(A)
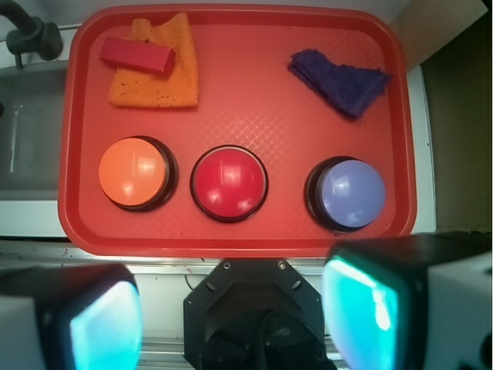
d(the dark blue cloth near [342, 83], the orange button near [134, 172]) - 24.6 cm.
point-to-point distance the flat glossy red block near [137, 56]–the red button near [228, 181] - 17.5 cm.
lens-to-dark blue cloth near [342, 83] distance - 27.9 cm.
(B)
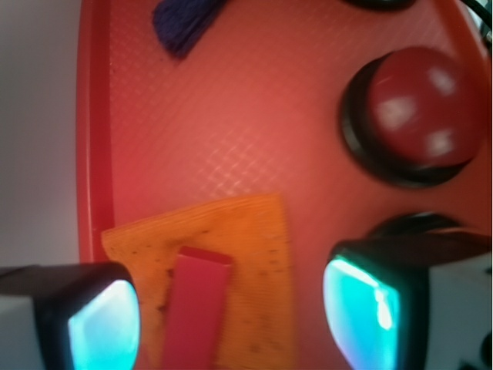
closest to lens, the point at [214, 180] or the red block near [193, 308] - The red block near [193, 308].
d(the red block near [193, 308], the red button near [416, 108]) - 15.5 cm.
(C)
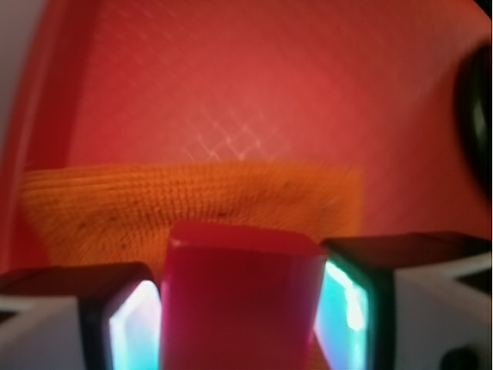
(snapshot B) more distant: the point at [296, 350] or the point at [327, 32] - The point at [327, 32].
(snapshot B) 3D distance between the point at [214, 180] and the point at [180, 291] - 6.7 cm.
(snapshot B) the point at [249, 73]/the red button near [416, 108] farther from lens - The point at [249, 73].
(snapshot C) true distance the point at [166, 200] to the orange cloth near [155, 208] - 0.5 cm.
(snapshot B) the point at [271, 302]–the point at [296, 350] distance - 3.2 cm.
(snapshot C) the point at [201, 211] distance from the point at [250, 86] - 5.1 cm.
